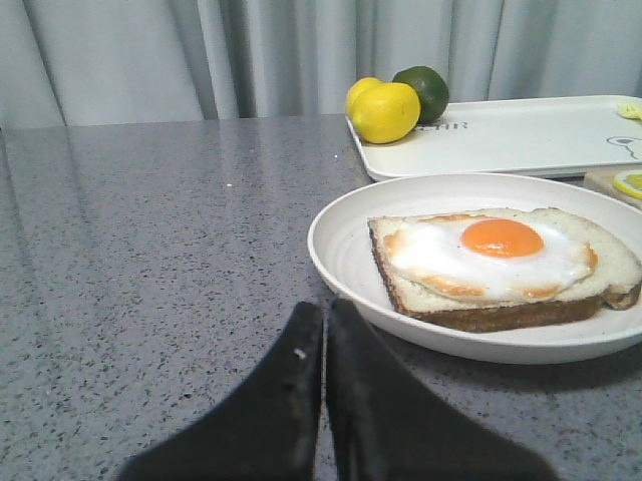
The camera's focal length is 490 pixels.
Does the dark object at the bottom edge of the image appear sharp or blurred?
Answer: Blurred
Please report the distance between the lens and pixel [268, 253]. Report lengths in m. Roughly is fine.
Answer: It's roughly 0.32 m from the lens.
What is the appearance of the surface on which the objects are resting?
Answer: The objects rest on a dark grey, speckled surface.
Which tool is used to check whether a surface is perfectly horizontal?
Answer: A spirit level
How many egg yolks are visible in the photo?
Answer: One
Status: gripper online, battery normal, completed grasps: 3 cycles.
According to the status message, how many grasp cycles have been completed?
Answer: 3 cycles
